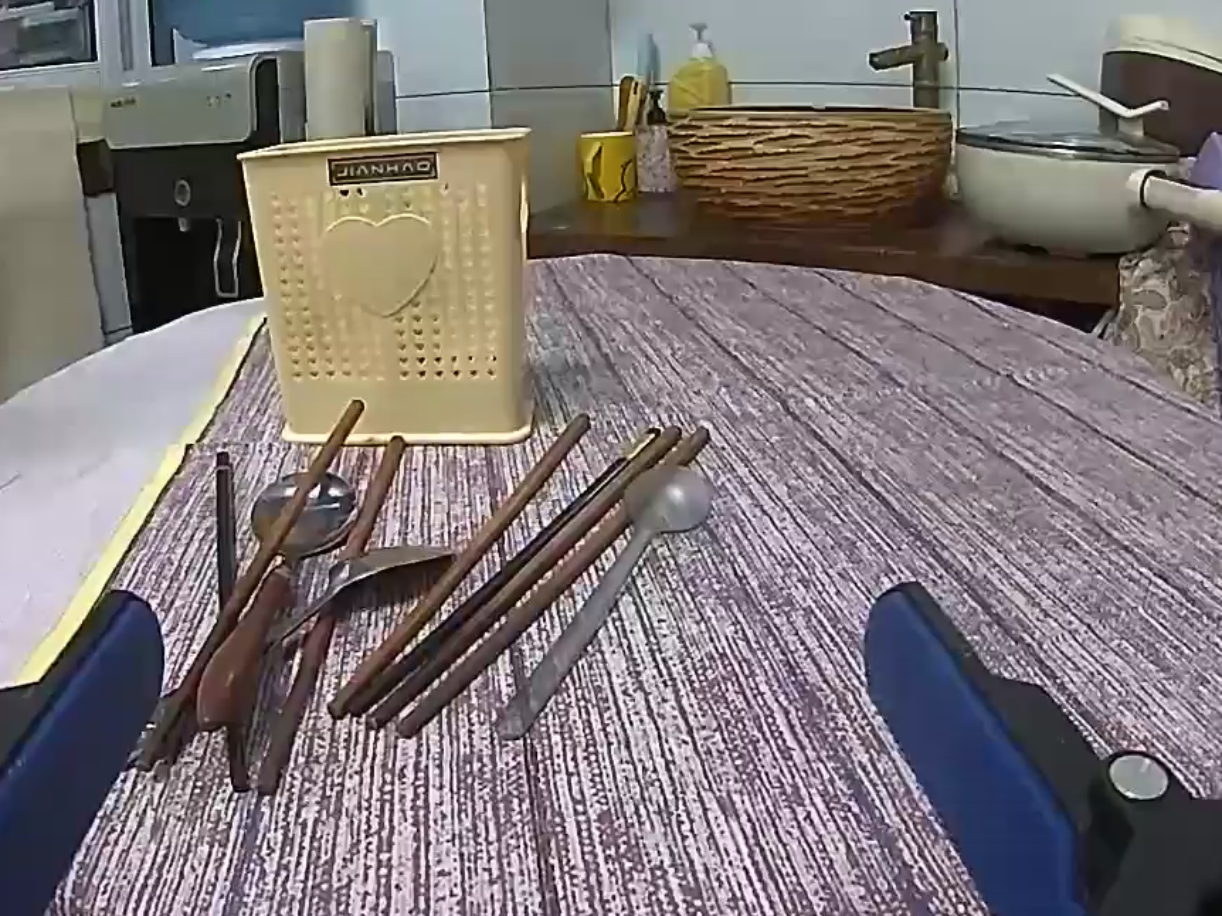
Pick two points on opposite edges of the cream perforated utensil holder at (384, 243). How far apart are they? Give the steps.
Actual size ≈ 13.0 cm
Opposite edges: (264, 288), (523, 285)
Size in pixels = √((523 − 264)² + (288 − 285)²) = 259 px
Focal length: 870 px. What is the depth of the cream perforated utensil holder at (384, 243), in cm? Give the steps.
Depth = focal length × actual size ÷ size in pixels = 870 × 13.0 ÷ 259 = 43.7 cm
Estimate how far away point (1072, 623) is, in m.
0.246
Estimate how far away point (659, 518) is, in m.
0.350
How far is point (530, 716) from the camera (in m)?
0.240
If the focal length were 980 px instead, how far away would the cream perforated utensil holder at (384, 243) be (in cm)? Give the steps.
Depth = focal length × actual size ÷ size in pixels = 980 × 13.0 ÷ 259 = 49.2 cm
